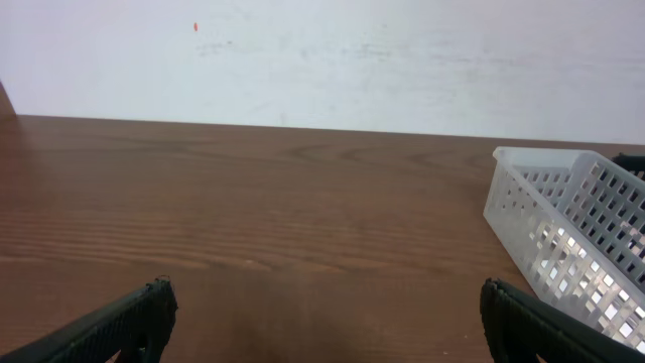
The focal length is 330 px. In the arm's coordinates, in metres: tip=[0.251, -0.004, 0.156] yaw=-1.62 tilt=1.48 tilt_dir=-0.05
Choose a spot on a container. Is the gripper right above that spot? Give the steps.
Container: pixel (583, 185)
Going straight down, the gripper lands: below the image
Gap right in the image ≈ 0.313 m
Gap up in the image ≈ 0.265 m
Image right, in the arm's axes = (cos(yaw), sin(yaw)) = (cos(-1.62), sin(-1.62)) = (-0.049, -0.999)
Image up, in the arm's axes = (-sin(yaw), cos(yaw)) = (0.999, -0.049)
Move = gap right × image right + gap up × image up = 0.313 × (-0.049, -0.999) + 0.265 × (0.999, -0.049) = (0.249, -0.326) m
New position = tip + move = (0.251, -0.004) + (0.249, -0.326) = (0.500, -0.330) m
Length of the move = √(0.249² + (-0.326)²) = 0.410 m
Lined up (within 0.02 m)? 0.410 ≥ 0.02, so no
